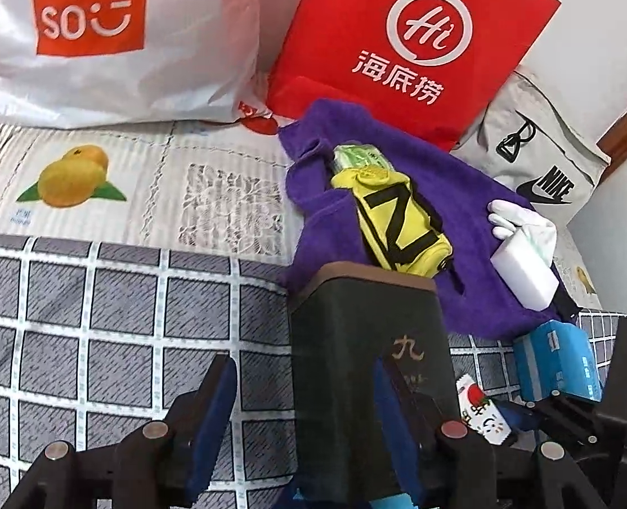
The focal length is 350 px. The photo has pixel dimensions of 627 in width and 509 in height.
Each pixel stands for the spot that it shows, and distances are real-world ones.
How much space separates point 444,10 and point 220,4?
203mm

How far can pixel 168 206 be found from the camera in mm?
233

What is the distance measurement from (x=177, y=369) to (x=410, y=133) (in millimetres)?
336

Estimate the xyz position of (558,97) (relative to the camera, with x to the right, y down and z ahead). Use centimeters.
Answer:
(35.3, -23.2, 36.8)

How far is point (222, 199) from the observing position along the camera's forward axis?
258 mm

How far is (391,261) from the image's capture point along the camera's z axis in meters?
0.249

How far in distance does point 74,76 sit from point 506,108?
462 mm

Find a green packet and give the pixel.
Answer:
[361, 158]

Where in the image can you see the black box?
(369,381)

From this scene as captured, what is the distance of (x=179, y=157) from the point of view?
0.262 m

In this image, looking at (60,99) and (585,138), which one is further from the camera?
(585,138)

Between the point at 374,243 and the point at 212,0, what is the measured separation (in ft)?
0.668

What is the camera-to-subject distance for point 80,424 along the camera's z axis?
133 millimetres

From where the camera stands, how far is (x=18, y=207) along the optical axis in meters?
0.178

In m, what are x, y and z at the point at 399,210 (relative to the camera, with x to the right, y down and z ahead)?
(0.069, -0.036, 0.268)

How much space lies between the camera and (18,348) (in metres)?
0.133

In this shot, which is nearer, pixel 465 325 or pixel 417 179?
pixel 465 325

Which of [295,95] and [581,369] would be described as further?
[295,95]

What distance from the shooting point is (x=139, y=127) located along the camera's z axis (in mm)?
262
